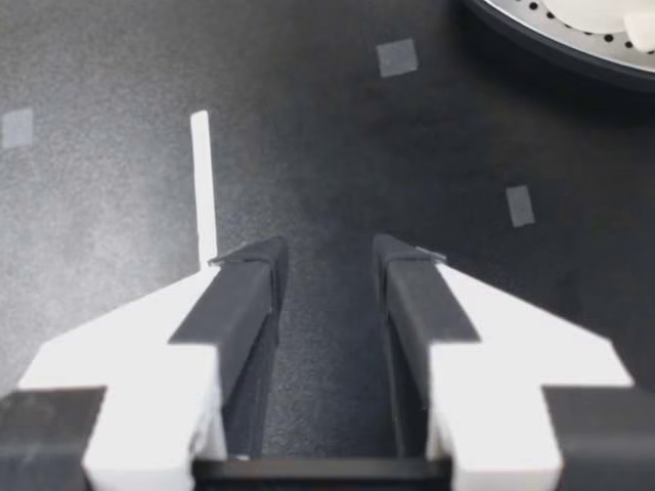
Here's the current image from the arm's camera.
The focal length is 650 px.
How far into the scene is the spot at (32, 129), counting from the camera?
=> It's roughly 36.2 cm from the lens.
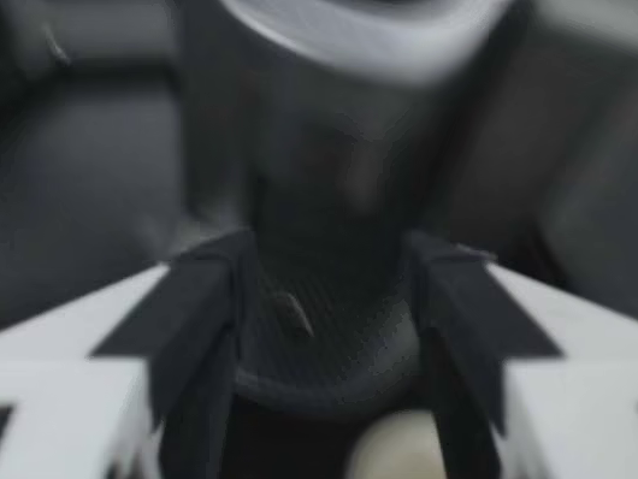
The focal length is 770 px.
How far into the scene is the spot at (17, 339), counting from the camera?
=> It's roughly 7.5 cm from the lens.
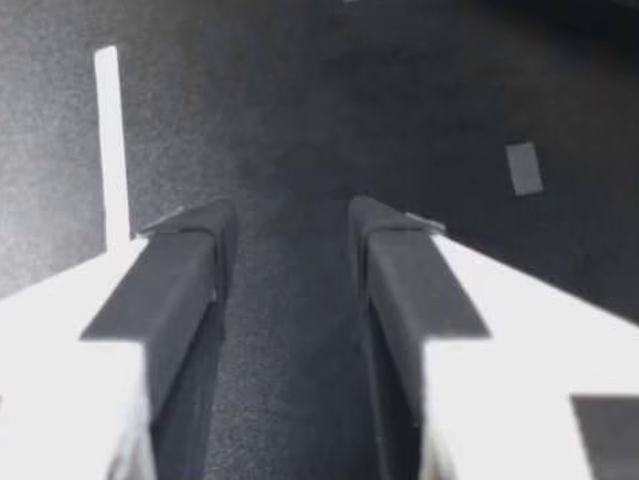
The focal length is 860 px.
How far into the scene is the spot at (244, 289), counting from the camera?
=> It's roughly 31.7 cm from the lens.
